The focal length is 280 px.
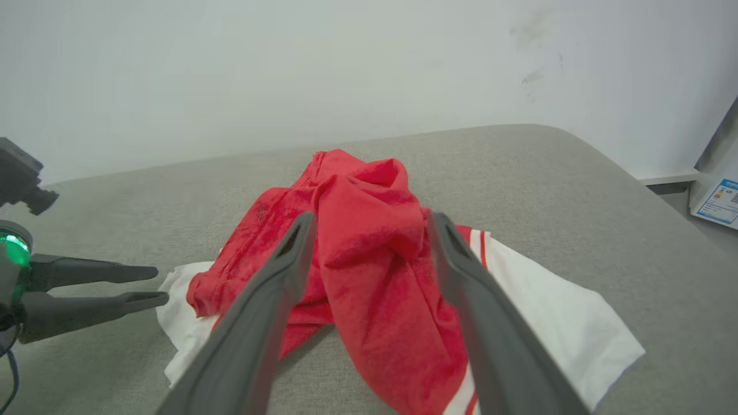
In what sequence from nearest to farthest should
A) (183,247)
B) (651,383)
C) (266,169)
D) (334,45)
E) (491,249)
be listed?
(651,383) < (491,249) < (183,247) < (266,169) < (334,45)

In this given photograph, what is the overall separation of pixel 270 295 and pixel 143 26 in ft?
2.30

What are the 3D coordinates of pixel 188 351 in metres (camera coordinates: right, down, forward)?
(-0.130, 0.106, 0.199)

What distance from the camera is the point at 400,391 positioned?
159 mm

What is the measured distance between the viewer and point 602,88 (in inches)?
22.95

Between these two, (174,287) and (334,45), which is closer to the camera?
(174,287)

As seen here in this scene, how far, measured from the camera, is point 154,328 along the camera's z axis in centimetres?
22.7

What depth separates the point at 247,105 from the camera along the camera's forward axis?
608 mm

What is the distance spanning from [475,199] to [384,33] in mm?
396

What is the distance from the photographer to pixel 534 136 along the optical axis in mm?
421

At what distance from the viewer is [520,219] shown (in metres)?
0.28

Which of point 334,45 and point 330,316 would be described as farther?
point 334,45

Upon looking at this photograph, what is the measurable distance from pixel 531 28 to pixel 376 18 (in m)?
0.29

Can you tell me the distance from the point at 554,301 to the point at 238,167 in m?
0.43

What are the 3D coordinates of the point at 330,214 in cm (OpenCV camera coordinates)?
(-2.4, 0.6, 18.6)

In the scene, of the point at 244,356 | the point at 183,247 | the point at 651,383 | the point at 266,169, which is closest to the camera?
the point at 244,356

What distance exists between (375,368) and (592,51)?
710mm

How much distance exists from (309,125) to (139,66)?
1.189 ft

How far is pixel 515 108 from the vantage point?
24.07 inches

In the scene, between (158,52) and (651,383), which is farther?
(158,52)

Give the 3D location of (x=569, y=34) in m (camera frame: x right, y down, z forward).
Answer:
(0.390, -0.330, 0.523)

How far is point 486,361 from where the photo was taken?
0.06 m

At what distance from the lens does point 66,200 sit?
435 millimetres
